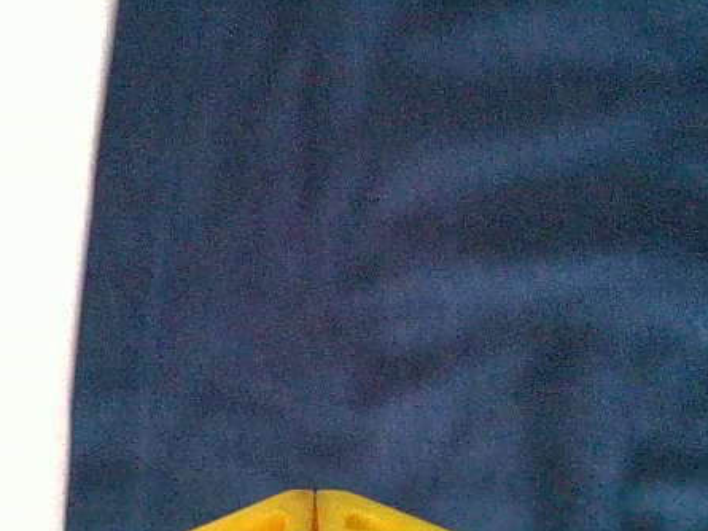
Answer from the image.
> What's the depth of the surface at (524, 395) in this frame? Roughly is fine.
Measured from the camera, the surface at (524, 395) is 18 cm away.
> From this vantage point, how far off is the surface at (177, 239)? Roughly is fine.
Looking through the camera, the surface at (177, 239) is about 17 cm away.
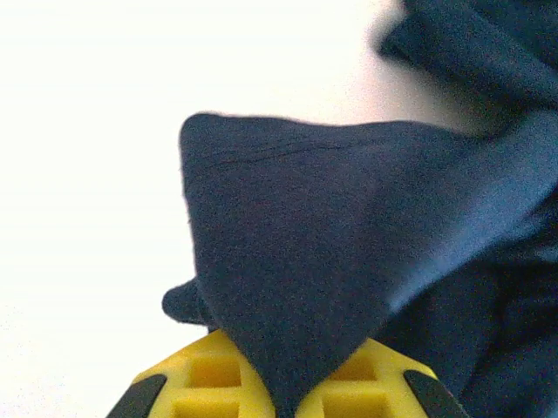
> What's the depth of the surface at (81, 171) in this frame? Roughly is fine.
Measured from the camera, the surface at (81, 171) is 19 cm away.
> From this vantage point, how far off is the surface at (239, 53)? Roughly is fine.
Looking through the camera, the surface at (239, 53) is about 20 cm away.
